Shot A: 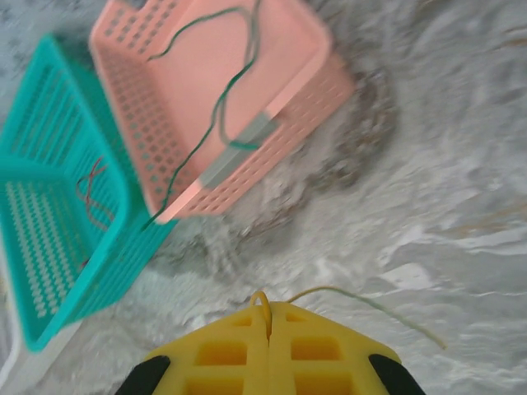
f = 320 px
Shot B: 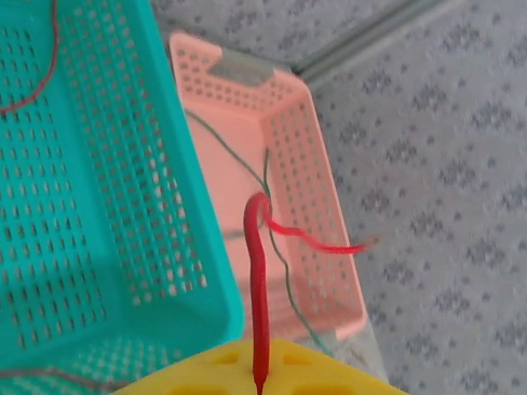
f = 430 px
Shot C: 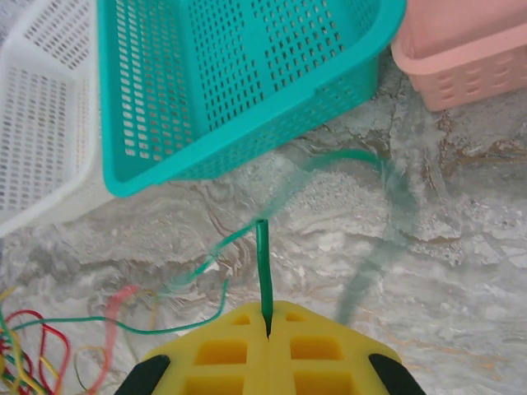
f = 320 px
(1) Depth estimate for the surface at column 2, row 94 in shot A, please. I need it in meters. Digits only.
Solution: 0.486
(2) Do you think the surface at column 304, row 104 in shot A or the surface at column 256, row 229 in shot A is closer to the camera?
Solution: surface at column 304, row 104 in shot A
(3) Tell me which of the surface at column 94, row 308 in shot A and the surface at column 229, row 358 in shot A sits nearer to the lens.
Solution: surface at column 229, row 358 in shot A
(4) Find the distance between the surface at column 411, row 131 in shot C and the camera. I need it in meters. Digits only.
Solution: 0.251
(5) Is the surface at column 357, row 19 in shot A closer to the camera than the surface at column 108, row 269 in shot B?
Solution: yes
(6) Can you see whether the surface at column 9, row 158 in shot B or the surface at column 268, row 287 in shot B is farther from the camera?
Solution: surface at column 268, row 287 in shot B
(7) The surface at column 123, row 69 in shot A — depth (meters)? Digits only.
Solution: 0.408
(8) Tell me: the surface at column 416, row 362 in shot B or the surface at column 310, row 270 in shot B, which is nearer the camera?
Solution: surface at column 310, row 270 in shot B
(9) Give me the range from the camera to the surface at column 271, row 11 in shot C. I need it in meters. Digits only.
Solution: 0.354
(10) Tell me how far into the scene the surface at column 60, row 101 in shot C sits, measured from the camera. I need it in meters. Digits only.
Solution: 0.548
